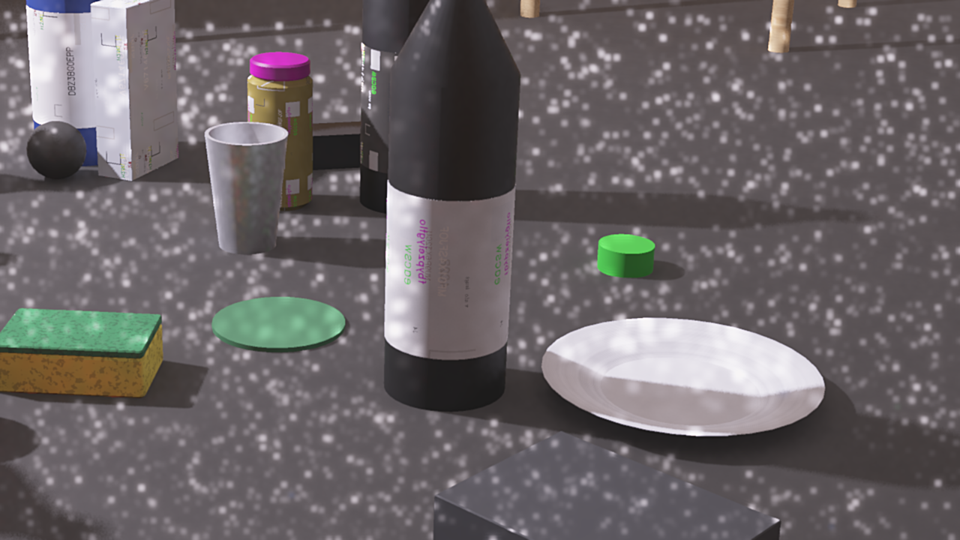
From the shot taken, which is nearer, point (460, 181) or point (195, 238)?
point (460, 181)

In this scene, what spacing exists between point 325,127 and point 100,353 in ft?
1.941

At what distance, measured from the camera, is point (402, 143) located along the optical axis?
108.3 centimetres

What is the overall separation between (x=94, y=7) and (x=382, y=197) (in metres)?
0.329

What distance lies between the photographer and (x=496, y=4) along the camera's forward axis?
247.4 centimetres

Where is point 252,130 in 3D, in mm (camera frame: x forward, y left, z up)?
(1431, 201, 123)

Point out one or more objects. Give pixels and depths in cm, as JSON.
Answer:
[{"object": "jar", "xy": [289, 111], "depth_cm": 148.6}, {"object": "coaster", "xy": [278, 325], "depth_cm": 125.8}]

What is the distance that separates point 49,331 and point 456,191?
31.1 cm

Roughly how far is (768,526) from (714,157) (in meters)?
0.862

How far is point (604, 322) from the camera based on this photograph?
1.252 m

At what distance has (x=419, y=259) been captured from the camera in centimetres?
110.0

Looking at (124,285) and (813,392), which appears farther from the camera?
(124,285)

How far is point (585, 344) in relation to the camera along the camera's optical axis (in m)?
1.221

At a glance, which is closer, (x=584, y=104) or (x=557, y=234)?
(x=557, y=234)

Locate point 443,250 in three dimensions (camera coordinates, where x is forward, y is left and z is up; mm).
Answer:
(1093, 24, 13)

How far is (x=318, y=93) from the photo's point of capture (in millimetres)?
1935

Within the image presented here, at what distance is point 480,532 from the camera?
3.069 feet

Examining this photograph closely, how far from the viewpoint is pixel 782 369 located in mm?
1196
